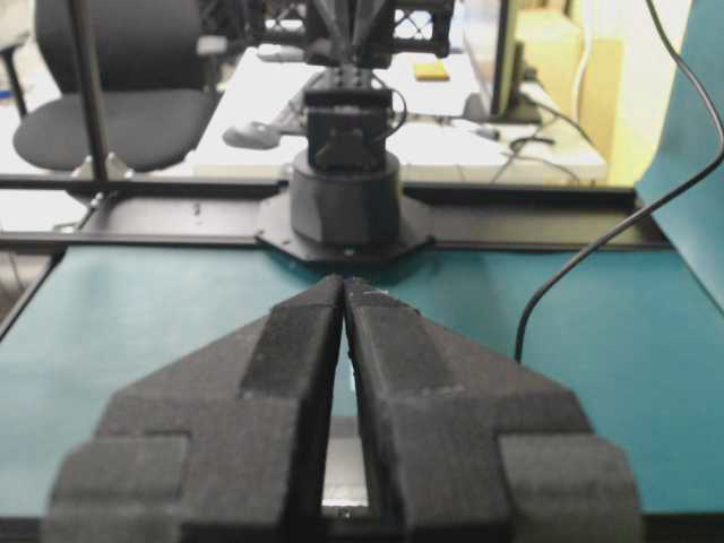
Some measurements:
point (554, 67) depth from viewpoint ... 187.0 cm
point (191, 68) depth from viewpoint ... 190.0 cm
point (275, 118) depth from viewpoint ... 114.8 cm
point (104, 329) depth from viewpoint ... 62.7 cm
